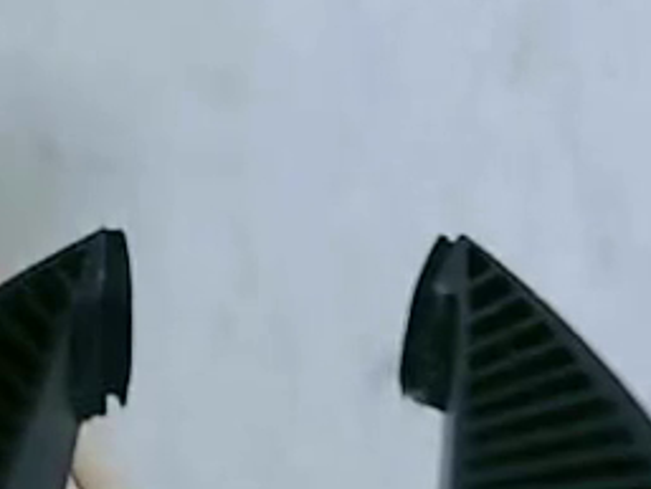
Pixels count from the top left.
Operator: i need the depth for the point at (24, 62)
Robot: Looks like 20 centimetres.
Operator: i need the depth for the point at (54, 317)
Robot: Looks like 12 centimetres.
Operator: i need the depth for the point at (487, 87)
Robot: Looks like 21 centimetres.
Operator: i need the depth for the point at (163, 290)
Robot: Looks like 20 centimetres.
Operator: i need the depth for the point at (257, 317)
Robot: Looks like 20 centimetres.
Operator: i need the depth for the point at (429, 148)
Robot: Looks like 20 centimetres.
